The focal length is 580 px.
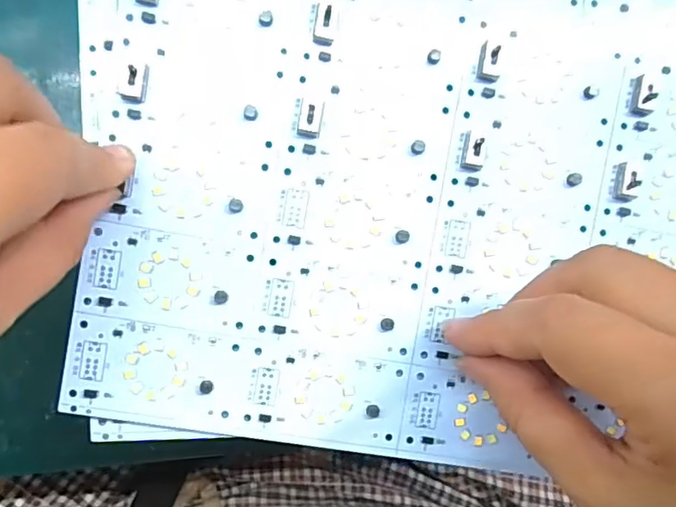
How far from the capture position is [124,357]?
0.199m

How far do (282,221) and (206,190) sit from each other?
2.8cm

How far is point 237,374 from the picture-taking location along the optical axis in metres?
0.204

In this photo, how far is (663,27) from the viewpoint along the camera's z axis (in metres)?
0.233

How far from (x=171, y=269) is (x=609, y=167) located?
0.164 meters

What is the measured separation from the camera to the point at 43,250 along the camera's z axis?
165 mm

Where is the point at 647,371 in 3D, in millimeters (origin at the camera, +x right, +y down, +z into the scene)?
(74, 29, 138)

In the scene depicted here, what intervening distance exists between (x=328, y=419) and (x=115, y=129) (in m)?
0.125

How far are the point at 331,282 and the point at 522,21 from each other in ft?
0.384

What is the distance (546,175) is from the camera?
0.728 ft

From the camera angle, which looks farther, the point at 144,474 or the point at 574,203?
the point at 144,474

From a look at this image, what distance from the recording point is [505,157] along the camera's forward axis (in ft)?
0.724

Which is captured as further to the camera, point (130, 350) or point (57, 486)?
point (57, 486)

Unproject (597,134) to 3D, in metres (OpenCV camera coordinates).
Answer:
(0.096, -0.043, 0.225)

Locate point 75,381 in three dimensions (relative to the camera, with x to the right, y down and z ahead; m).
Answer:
(-0.090, 0.044, 0.196)

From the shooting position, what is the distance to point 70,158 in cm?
15.4

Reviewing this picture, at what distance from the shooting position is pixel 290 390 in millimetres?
206

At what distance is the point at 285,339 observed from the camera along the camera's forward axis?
206 millimetres

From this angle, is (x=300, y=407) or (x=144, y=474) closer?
(x=300, y=407)

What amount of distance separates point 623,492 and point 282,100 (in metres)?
0.163

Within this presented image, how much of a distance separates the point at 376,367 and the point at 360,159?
0.245 ft

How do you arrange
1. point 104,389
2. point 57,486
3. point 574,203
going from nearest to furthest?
point 104,389 → point 574,203 → point 57,486

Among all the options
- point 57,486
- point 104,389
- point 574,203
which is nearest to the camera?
point 104,389
